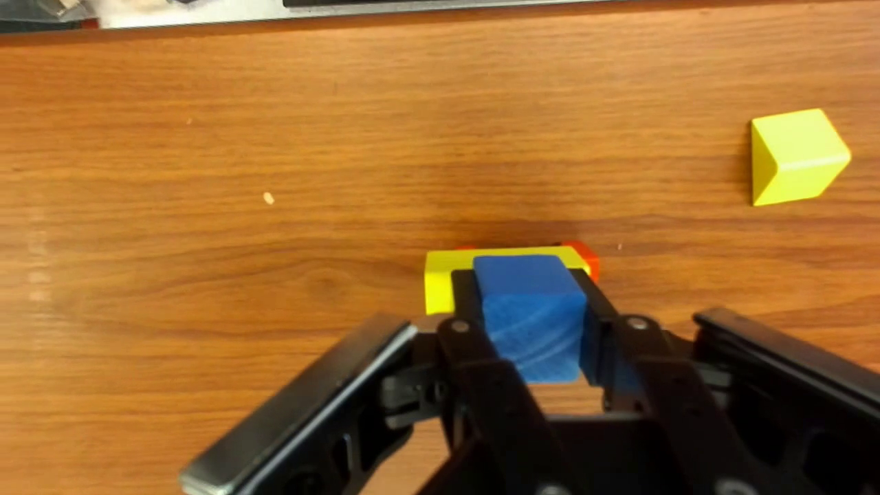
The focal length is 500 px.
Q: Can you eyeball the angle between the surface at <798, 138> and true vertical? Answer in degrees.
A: 44 deg
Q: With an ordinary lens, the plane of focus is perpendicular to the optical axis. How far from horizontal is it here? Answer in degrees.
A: 14 deg
